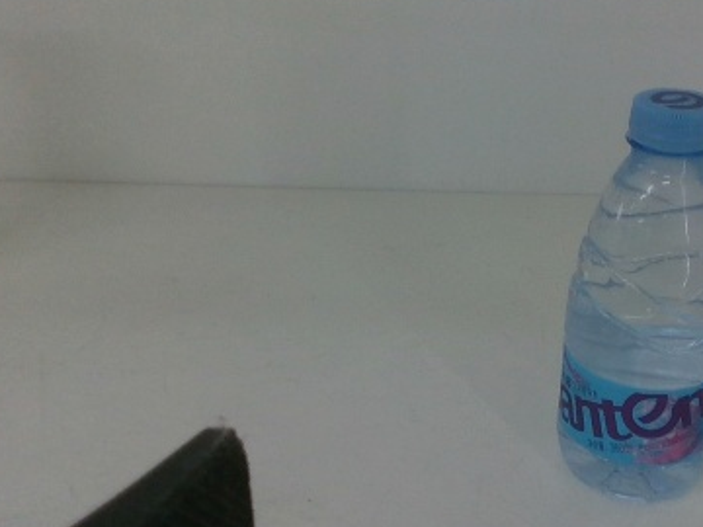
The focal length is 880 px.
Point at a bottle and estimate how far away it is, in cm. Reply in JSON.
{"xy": [651, 309], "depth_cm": 33.0}
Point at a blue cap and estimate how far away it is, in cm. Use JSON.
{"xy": [676, 116], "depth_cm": 30.4}
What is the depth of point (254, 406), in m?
0.421
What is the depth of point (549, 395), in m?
0.442
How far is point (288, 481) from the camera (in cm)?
37.7
